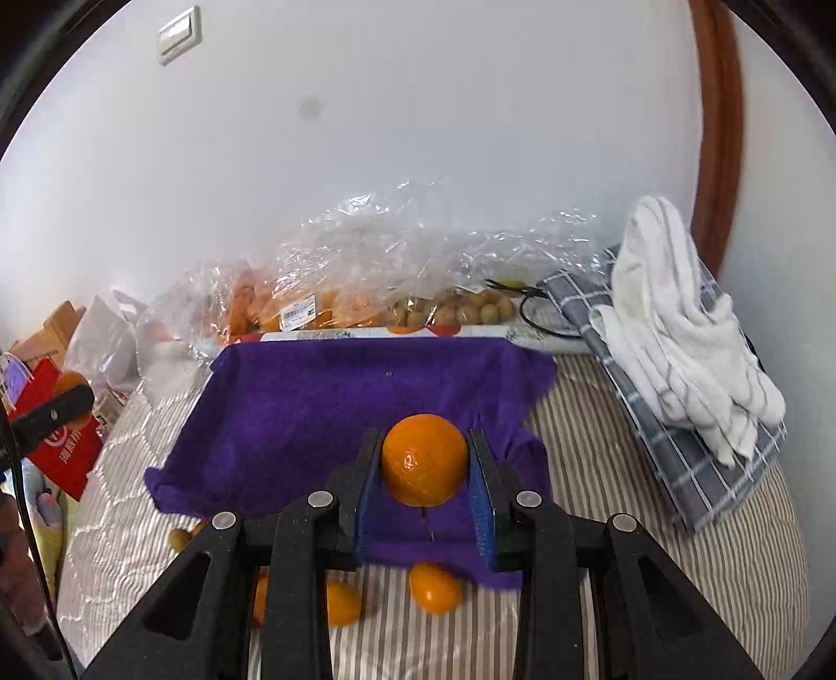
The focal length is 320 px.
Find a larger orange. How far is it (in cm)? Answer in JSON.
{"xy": [425, 452], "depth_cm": 9.9}
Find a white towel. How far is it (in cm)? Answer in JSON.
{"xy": [686, 357], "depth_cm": 20.9}
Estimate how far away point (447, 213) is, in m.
0.34
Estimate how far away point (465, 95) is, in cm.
29.8
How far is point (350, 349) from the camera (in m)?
0.34
